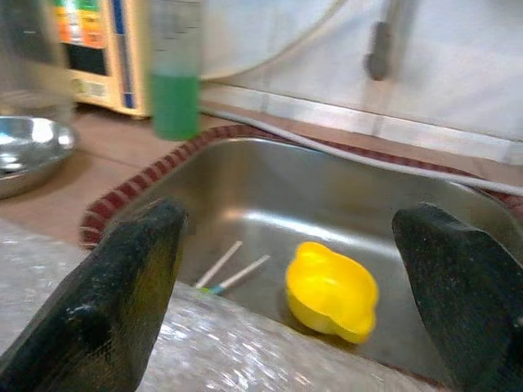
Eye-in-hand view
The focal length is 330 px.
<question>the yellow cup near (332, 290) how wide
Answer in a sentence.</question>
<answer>A grasp on the yellow cup near (332, 290) requires a jaw opening of about 111 millimeters.</answer>
